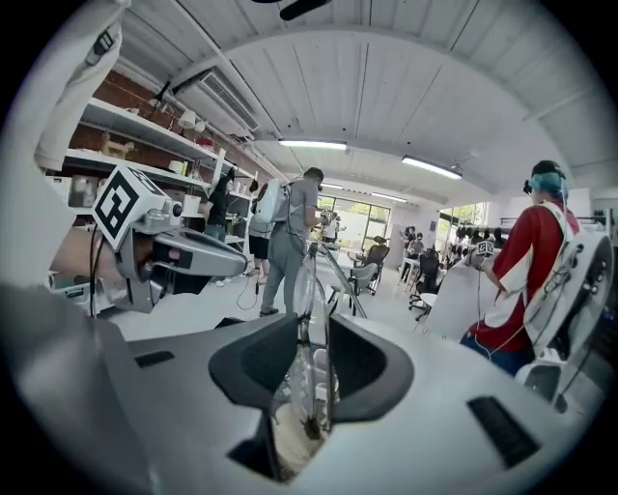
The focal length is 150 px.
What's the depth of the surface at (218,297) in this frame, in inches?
66.2 in

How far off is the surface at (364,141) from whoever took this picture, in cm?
226.1 cm

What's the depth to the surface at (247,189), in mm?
2602 mm

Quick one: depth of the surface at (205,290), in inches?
67.4 in

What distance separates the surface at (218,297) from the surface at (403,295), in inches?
139.8 in

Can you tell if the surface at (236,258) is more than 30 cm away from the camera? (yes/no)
No

